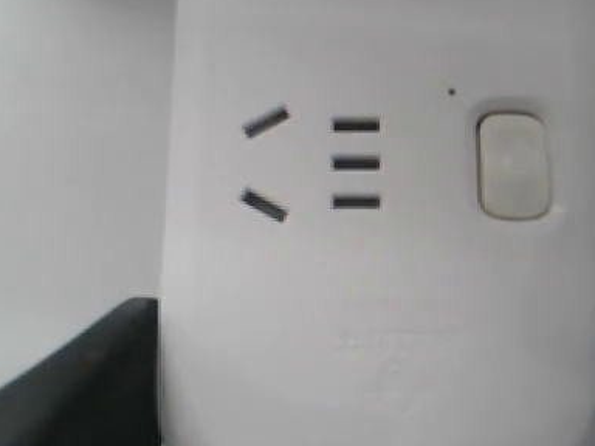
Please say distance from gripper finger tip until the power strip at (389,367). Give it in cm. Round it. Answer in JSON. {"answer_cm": 2}
